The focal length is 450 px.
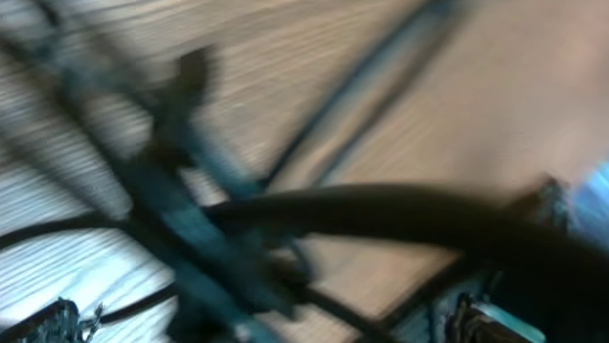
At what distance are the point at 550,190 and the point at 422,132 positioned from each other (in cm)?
26.1

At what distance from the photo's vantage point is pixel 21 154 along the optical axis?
195mm

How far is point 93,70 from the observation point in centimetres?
20.4

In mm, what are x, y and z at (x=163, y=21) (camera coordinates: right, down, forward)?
(-70, -74, 218)

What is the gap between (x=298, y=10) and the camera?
26.5 centimetres

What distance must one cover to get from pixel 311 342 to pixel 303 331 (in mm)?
18

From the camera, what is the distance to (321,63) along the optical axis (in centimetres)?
28.8

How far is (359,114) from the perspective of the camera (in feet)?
1.065

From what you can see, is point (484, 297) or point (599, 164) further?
point (599, 164)

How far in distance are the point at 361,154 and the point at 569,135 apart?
13.76 inches

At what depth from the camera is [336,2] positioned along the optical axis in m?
0.281

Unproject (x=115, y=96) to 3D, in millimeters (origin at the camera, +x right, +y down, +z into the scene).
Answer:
(-93, -37, 214)

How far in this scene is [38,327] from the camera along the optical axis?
0.250 ft

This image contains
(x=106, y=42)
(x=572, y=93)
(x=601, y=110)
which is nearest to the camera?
(x=106, y=42)

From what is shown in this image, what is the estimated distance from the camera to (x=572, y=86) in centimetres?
52.2

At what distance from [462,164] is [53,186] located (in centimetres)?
34.7

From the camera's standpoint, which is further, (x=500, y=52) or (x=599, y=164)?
(x=599, y=164)
